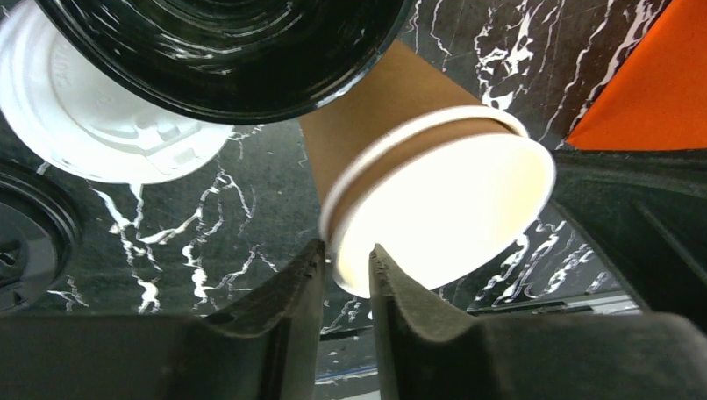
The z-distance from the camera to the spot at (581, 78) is 28 centimeters.
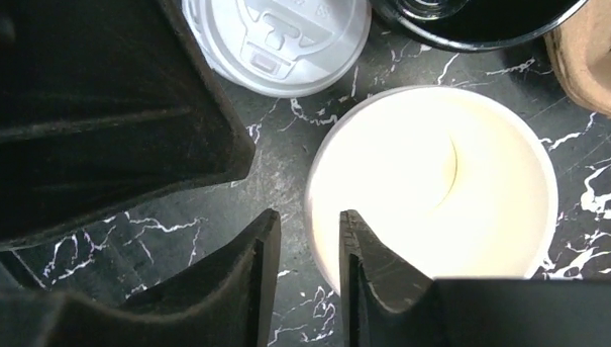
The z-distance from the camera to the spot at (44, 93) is 9 centimeters.
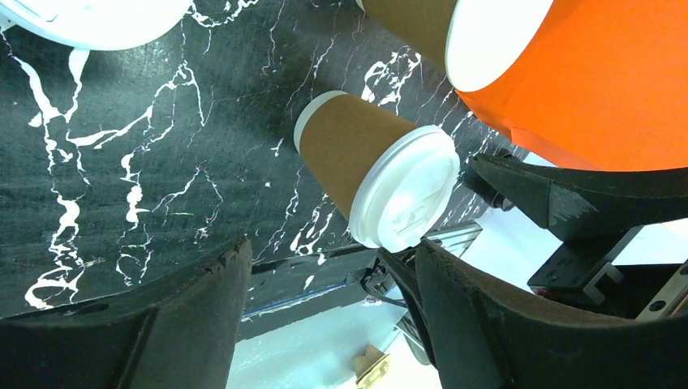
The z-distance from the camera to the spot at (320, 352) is 65 centimeters.
